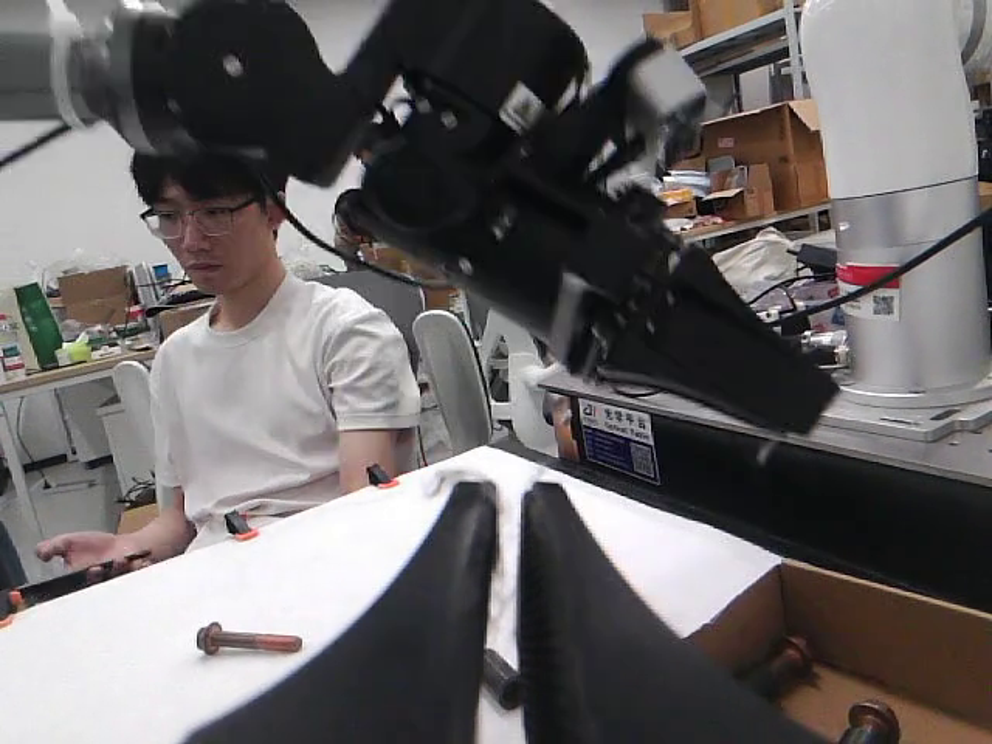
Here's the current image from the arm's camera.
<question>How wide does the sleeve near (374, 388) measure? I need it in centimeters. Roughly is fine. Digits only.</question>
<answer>11</answer>
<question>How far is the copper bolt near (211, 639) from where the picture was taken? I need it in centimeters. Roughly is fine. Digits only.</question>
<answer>50</answer>
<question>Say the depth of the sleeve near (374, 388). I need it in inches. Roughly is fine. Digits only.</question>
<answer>37</answer>
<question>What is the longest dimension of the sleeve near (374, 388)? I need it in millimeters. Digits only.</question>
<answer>163</answer>
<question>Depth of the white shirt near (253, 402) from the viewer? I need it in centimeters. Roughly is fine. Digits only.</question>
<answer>96</answer>
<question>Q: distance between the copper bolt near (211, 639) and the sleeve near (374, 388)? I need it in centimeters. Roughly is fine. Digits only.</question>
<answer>47</answer>
